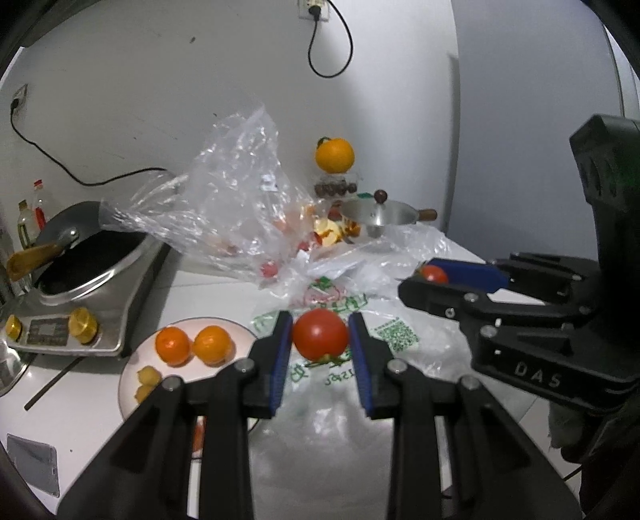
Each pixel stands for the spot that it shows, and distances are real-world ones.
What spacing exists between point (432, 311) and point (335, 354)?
57 mm

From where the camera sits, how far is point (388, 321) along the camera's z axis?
1.017ft

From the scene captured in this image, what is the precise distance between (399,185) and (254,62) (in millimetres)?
614

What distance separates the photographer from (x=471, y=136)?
0.51 m

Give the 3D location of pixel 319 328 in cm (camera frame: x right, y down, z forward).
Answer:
(0.0, 3.2, 11.1)

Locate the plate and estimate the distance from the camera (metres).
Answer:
(132,372), 0.194 metres

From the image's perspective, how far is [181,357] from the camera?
22.5 centimetres

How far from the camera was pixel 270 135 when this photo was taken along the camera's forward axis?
37.0 cm

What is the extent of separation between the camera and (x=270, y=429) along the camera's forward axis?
0.18 meters

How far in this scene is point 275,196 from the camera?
0.40 metres

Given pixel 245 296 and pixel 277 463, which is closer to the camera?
pixel 277 463

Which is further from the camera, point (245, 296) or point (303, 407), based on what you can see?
point (245, 296)

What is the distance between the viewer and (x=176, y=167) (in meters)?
0.53

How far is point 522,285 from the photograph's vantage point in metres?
0.12

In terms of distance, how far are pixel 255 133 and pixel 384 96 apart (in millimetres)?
520

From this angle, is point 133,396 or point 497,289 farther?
point 133,396

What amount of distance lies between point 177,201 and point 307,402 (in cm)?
41.5

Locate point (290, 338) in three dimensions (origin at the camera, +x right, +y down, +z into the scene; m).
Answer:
(-0.013, 0.037, 0.108)

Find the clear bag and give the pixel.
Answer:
[240, 200]
